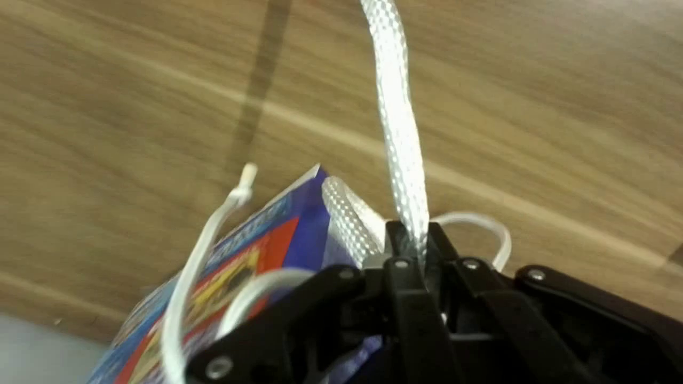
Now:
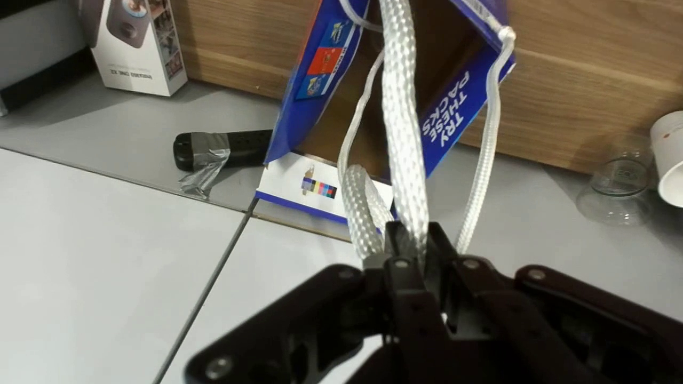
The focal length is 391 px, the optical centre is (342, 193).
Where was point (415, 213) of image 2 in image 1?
moved
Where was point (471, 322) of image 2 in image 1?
on the gripper
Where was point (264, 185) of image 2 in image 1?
out of view
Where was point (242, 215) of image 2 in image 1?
out of view
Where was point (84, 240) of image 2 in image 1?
out of view
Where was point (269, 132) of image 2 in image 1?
out of view
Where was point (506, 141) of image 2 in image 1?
out of view
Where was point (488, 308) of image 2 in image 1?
on the gripper
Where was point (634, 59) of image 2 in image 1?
hidden
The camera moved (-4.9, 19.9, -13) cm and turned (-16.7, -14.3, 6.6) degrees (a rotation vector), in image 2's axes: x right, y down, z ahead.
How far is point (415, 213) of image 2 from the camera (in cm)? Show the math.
Match in image 1: it moved, so can't triangulate
Estimated depth ≈ 15.6 cm
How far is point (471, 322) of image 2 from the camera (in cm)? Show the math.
Match in image 1: it moves with the camera, so can't triangulate
Estimated depth ≈ 11.0 cm
